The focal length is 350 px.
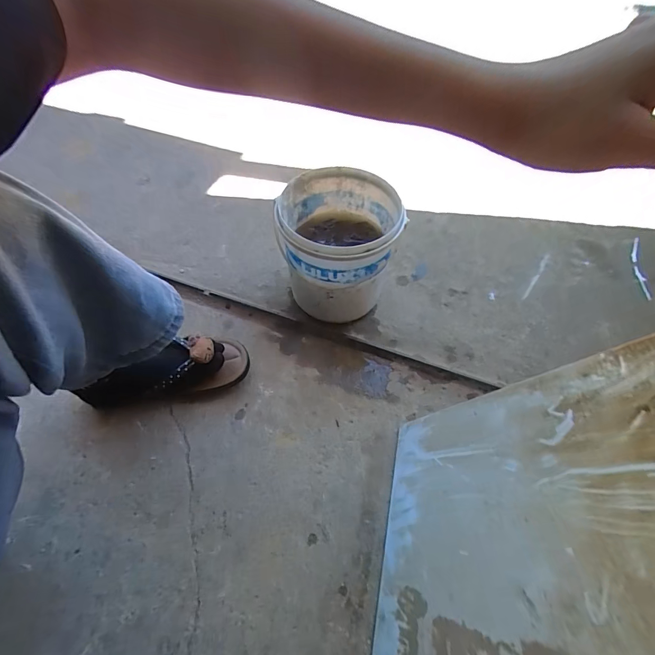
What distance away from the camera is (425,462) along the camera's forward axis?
42.6 cm

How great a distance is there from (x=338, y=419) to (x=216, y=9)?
46.4 centimetres

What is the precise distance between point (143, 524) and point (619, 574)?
0.490 m

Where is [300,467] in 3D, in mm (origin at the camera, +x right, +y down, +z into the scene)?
(-37, 196, 486)

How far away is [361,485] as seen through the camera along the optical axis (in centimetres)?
47.5

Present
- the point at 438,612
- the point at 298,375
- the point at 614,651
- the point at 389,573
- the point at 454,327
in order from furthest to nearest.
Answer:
the point at 454,327 → the point at 298,375 → the point at 389,573 → the point at 438,612 → the point at 614,651

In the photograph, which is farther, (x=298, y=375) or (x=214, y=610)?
(x=298, y=375)

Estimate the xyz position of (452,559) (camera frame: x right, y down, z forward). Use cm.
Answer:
(11.8, 22.0, 33.0)

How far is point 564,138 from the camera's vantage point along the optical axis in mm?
166

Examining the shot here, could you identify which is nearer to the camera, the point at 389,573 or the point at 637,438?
the point at 637,438

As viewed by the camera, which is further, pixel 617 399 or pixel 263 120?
pixel 263 120

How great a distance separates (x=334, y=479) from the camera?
480 millimetres

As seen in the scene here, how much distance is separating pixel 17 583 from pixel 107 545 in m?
0.100

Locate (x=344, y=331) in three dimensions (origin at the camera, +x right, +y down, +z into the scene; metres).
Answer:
(0.029, 0.008, 0.607)

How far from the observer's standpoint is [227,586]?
415 millimetres

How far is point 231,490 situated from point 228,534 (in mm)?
51

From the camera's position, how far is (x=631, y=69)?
142mm

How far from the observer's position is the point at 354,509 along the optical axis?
0.458 m

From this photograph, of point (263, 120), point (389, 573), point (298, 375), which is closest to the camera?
point (389, 573)

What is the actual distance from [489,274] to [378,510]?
1.617ft

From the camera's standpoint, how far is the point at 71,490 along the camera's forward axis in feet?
1.551

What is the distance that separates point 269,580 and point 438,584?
0.666 ft

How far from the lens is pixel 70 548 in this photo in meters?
0.437
